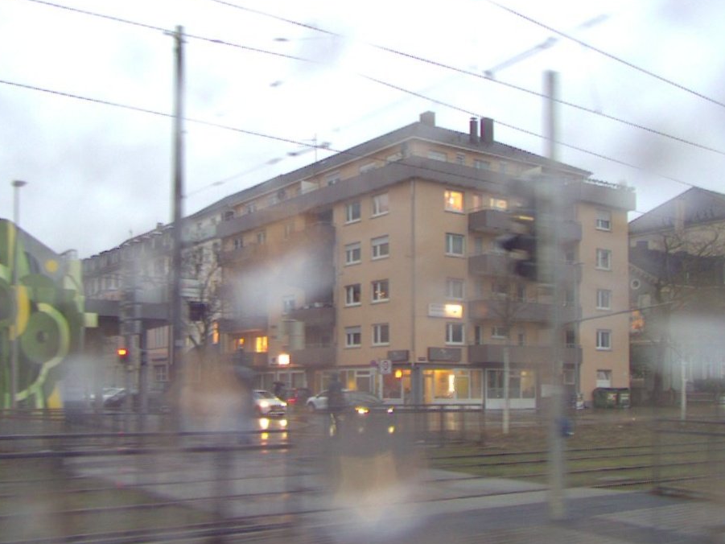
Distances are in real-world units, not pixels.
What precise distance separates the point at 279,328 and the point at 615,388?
43091mm

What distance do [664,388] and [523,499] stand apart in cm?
6222

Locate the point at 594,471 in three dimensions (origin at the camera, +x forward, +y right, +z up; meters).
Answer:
(12.69, 3.53, -2.98)

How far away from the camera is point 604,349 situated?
2365 inches

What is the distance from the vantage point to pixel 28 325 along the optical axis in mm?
31914

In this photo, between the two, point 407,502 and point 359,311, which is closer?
point 407,502

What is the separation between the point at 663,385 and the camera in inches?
2641

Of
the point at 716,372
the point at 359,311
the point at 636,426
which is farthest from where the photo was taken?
the point at 716,372

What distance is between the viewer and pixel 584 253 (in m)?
59.7

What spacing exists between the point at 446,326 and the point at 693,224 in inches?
1528

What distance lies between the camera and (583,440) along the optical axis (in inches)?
793

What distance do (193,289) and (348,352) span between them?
39.9 metres

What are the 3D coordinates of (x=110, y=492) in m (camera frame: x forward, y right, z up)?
(9.51, -3.18, -2.66)

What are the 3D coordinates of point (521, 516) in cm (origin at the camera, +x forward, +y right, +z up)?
(825, 160, -241)

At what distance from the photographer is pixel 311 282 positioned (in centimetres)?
6013

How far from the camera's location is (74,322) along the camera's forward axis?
109 ft

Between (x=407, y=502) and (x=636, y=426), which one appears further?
(x=636, y=426)

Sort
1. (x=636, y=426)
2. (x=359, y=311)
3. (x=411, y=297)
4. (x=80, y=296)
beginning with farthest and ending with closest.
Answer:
(x=359, y=311)
(x=411, y=297)
(x=80, y=296)
(x=636, y=426)

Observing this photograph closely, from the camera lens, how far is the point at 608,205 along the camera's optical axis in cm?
6189

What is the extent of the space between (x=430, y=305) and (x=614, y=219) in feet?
60.3

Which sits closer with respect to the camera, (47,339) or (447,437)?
(447,437)

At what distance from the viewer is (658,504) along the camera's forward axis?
9177 millimetres

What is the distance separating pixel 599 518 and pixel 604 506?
37cm
